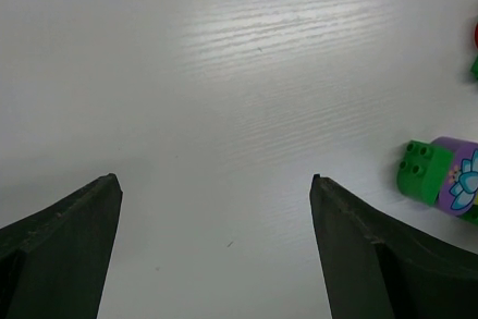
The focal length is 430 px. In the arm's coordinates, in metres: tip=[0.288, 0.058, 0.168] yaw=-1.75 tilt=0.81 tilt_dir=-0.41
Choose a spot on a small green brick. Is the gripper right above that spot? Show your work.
Small green brick: at (423, 168)
Going straight down, the gripper lands at: (169, 139)
Offset right in the image: about 0.200 m
Offset up in the image: about -0.028 m
Image right, in the arm's axes = (cos(yaw), sin(yaw)) = (cos(-1.75), sin(-1.75)) = (-0.178, -0.984)
Image up, in the arm's axes = (-sin(yaw), cos(yaw)) = (0.984, -0.178)
Move = offset right * image right + offset up * image up = 0.200 * (-0.178, -0.984) + (-0.028) * (0.984, -0.178) = (-0.063, -0.192) m
Goal = tip + move = (0.288, 0.058) + (-0.063, -0.192) = (0.225, -0.134) m
Distance to move = sqrt((-0.063)^2 + (-0.192)^2) = 0.202 m
Lined up (within 0.02 m)? 0.202 >= 0.02, so no
